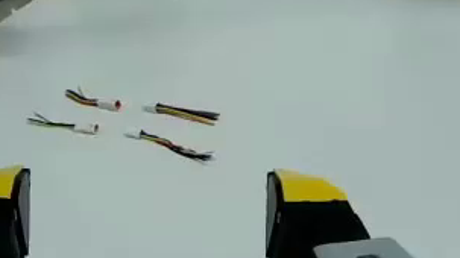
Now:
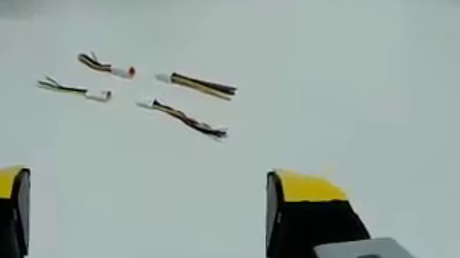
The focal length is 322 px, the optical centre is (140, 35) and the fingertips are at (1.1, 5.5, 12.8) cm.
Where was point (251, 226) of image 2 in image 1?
[245, 239]
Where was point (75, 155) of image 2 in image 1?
[67, 186]
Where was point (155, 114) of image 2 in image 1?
[143, 143]
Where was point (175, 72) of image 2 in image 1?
[159, 102]
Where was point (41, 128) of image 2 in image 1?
[34, 159]
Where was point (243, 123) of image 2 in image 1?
[228, 146]
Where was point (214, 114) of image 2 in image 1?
[199, 139]
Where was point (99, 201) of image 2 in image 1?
[93, 227]
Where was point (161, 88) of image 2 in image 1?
[147, 119]
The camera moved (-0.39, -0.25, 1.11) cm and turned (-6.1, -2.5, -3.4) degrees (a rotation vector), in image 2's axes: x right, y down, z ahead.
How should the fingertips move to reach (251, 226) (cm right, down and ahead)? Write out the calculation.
Match in image 1: (245, 239)
Lens distortion: too large to triangulate
Estimated depth ≈ 16.9 cm
Right of the camera ≈ 7.1 cm
Down from the camera ≈ 12.2 cm
From the fingertips = (right, down, depth) - fingertips = (7.1, 12.2, 16.9) - (1.1, 5.5, 12.8) = (6.0, 6.7, 4.1) cm
Would closing now pinch that exact spot? no
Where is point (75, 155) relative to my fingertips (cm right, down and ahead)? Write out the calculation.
Match in image 1: (67, 186)
Lens distortion: too large to triangulate
Estimated depth ≈ 25.8 cm
Right of the camera ≈ -5.6 cm
Down from the camera ≈ 10.3 cm
From the fingertips = (right, down, depth) - fingertips = (-5.6, 10.3, 25.8) - (1.1, 5.5, 12.8) = (-6.7, 4.8, 13.0) cm
Would closing now pinch that exact spot? no
